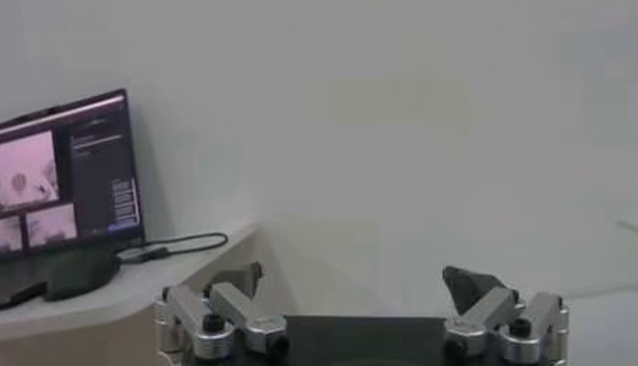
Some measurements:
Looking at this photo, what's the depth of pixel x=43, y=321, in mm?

460 mm

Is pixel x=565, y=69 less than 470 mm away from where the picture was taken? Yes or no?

No

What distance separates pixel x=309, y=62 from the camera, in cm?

71.0 cm

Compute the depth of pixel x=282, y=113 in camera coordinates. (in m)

0.730 m

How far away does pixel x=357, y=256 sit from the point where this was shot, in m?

0.726 m

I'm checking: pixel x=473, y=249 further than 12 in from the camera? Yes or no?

Yes

